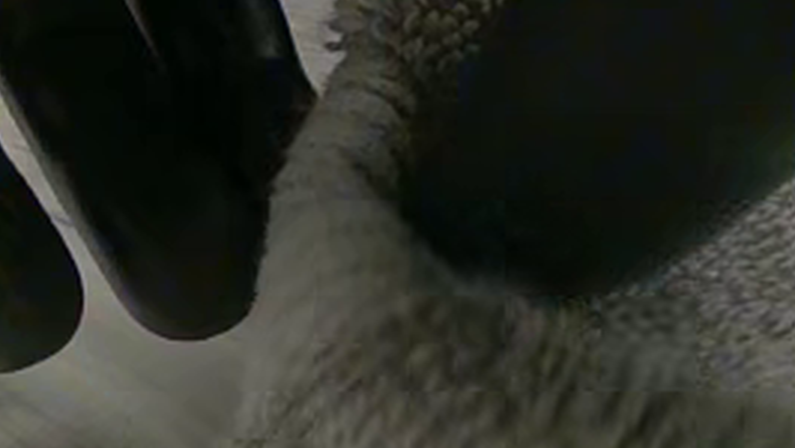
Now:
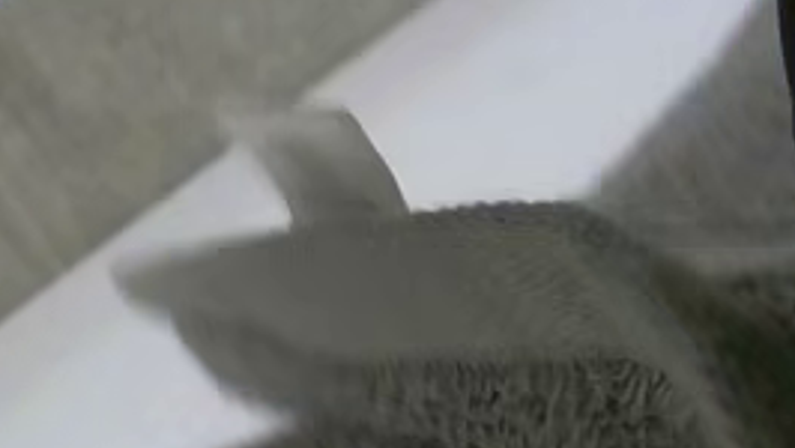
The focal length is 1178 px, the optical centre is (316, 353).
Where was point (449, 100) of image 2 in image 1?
out of view
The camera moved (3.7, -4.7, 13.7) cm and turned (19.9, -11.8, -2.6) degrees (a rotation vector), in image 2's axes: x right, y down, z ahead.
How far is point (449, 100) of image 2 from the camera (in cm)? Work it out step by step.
In image 1: out of view, so can't triangulate
Estimated depth ≈ 47.2 cm
